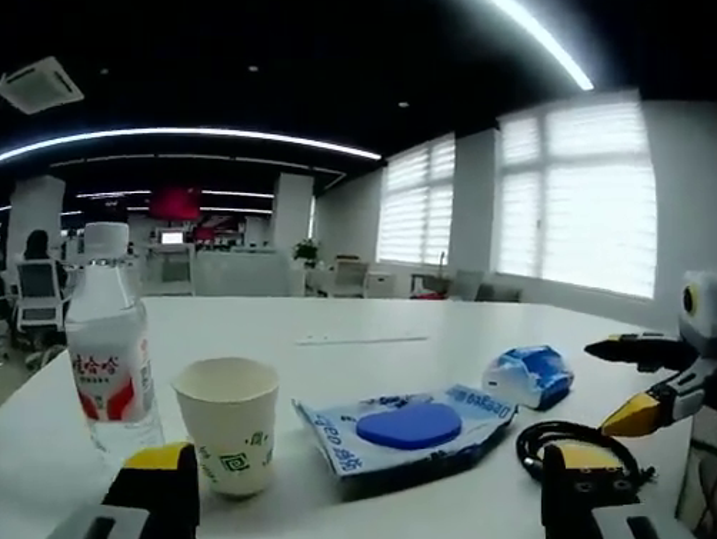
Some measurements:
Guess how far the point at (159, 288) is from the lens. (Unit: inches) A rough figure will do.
Looks like 78 inches.

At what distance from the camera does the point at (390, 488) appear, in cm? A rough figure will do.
18 centimeters, roughly.

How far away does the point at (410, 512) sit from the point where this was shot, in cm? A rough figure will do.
15 centimeters, roughly.

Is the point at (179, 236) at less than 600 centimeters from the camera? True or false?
true

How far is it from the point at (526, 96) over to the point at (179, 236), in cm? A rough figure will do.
~405 centimeters

